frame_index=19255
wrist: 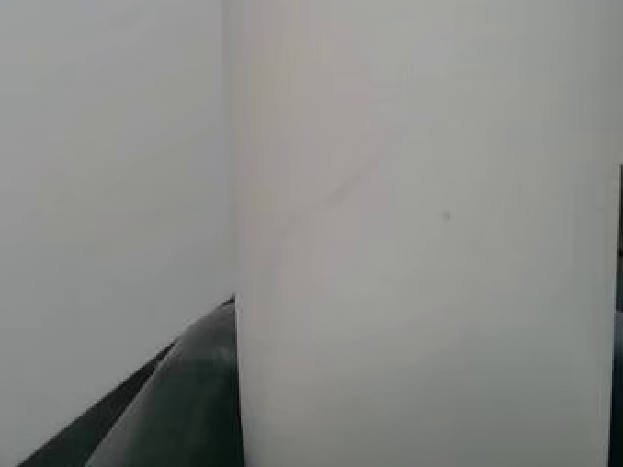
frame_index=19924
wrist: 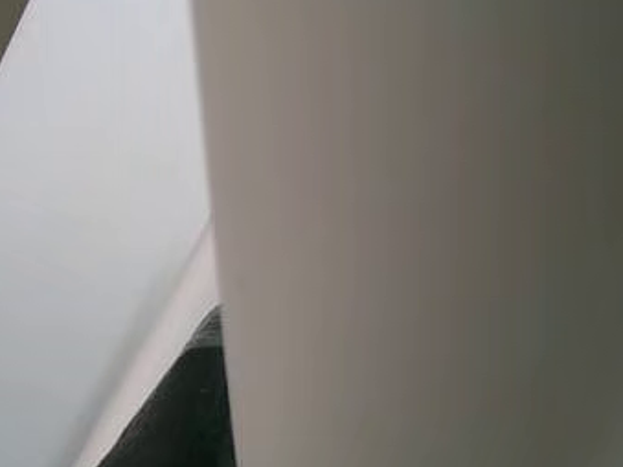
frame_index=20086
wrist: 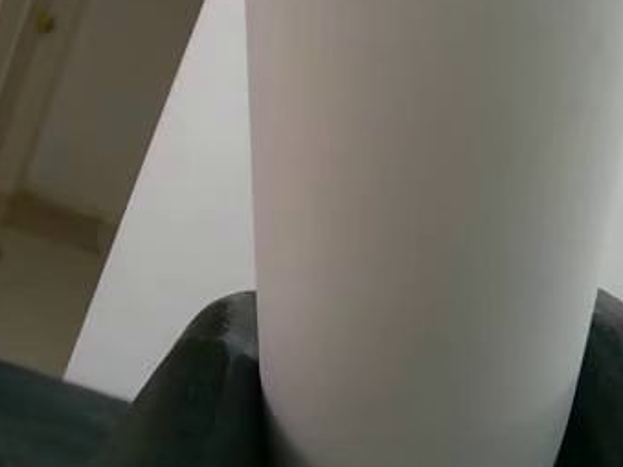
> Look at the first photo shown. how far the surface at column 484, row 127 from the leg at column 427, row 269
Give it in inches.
Just about 0.5 inches.
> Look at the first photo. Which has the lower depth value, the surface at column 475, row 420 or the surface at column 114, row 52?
It's the surface at column 475, row 420.
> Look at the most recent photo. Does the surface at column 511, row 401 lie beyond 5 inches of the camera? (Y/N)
N
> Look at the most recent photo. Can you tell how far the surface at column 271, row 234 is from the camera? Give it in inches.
Close to 2.5 inches.
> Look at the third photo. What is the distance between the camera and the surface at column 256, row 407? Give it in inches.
Close to 2.7 inches.
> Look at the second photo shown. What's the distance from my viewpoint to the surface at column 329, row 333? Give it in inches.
2.4 inches or so.
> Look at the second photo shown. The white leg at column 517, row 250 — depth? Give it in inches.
Looks like 2.2 inches.
